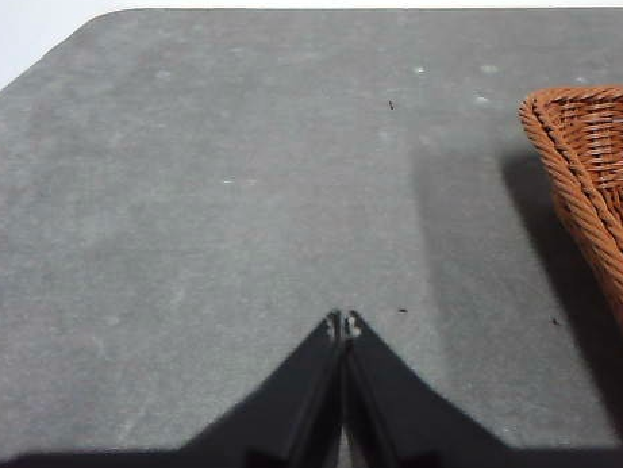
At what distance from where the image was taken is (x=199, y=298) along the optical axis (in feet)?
1.032

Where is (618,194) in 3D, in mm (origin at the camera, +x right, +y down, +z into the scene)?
(185, -24, 362)

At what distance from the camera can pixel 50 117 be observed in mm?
493

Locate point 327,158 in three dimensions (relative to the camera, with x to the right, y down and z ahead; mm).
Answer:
(11, -53, 427)

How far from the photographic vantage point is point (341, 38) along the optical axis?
24.90 inches

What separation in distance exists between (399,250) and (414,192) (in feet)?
0.202

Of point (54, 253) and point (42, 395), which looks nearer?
point (42, 395)

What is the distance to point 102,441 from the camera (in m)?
0.250

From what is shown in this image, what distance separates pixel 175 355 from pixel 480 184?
220 mm

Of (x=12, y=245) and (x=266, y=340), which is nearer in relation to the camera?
(x=266, y=340)

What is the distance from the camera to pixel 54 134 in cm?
46.8

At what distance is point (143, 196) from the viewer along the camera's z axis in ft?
1.293

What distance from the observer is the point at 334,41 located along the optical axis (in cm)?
62.5

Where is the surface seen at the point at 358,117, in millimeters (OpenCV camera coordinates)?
(37, -92, 478)

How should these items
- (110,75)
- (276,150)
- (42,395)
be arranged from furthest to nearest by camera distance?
1. (110,75)
2. (276,150)
3. (42,395)

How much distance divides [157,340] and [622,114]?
291 mm

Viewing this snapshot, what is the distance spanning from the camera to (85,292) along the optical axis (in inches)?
12.66

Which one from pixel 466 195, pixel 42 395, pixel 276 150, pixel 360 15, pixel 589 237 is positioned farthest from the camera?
pixel 360 15

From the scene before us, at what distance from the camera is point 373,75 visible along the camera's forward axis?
0.549 m

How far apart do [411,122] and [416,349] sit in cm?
23.6

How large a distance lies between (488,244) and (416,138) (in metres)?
0.133

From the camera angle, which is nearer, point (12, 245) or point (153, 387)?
point (153, 387)

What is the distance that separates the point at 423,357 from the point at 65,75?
0.449 meters
